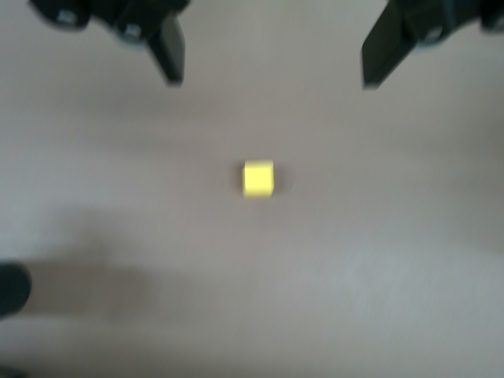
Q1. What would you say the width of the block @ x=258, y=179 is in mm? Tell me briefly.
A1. Side to side, the width of the block @ x=258, y=179 is about 52 mm.

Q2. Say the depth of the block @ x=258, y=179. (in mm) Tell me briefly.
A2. The block @ x=258, y=179 lies at roughly 529 mm from the camera.

